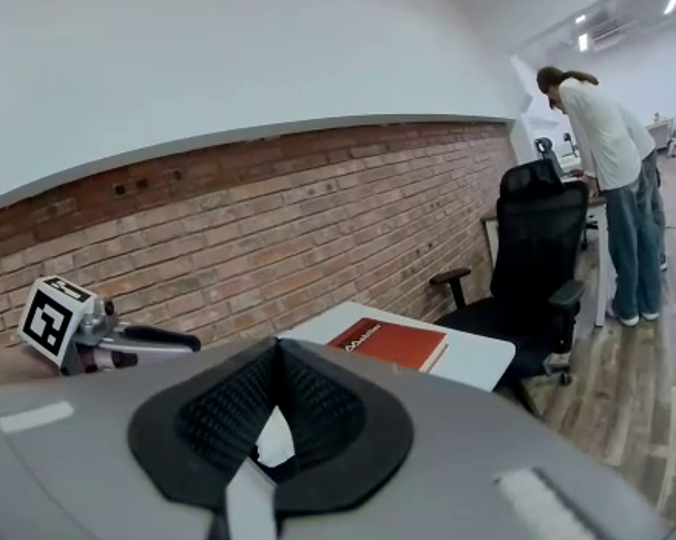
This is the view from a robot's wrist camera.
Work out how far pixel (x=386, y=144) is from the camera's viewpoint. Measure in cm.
About 104.5 centimeters.
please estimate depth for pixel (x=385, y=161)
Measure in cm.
Depth: 104.0 centimeters.
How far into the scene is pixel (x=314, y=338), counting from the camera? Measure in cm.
Approximately 73.0 centimeters.
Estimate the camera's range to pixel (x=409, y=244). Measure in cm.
Looks like 113.7 centimeters.
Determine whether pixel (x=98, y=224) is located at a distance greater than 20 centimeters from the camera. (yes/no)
Yes.
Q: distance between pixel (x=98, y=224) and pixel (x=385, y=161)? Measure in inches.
Around 46.5 inches, point to point.
